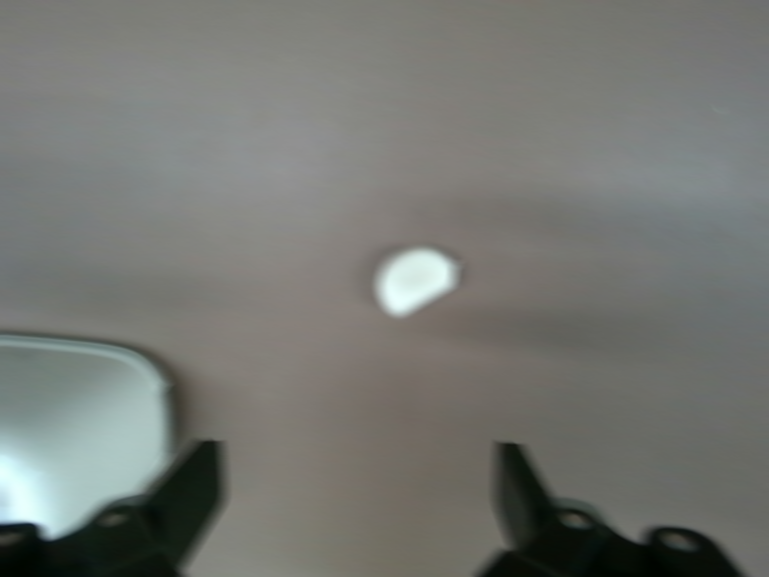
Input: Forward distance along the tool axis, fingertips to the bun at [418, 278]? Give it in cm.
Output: approx. 22.2 cm
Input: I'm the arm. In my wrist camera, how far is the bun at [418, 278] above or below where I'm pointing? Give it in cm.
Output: up: 5.6 cm
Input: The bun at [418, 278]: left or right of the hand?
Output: right
